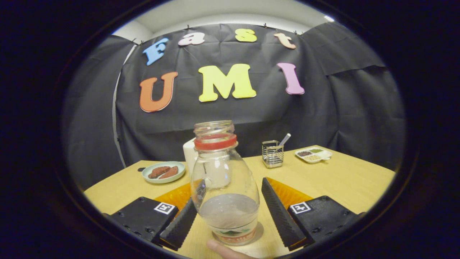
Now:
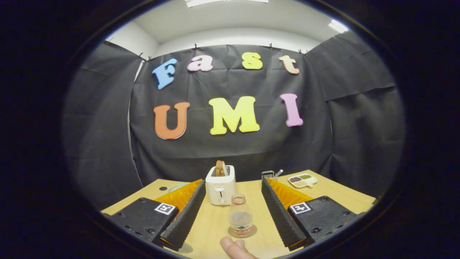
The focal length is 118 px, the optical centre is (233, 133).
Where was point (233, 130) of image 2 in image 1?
[225, 96]
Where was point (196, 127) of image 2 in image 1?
[183, 95]
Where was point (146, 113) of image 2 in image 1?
[133, 88]
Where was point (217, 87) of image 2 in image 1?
[208, 57]
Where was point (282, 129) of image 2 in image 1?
[282, 97]
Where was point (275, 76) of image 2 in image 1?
[271, 49]
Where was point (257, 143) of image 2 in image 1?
[255, 111]
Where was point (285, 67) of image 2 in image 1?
[280, 41]
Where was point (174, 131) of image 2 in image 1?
[159, 102]
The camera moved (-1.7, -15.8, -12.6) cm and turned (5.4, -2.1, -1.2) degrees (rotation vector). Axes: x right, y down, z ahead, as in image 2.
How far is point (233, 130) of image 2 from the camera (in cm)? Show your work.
In image 1: (225, 96)
Lens distortion: too large to triangulate
Depth ~ 80.1 cm
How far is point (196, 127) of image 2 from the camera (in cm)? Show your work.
In image 1: (183, 95)
Lens distortion: too large to triangulate
Depth ~ 79.8 cm
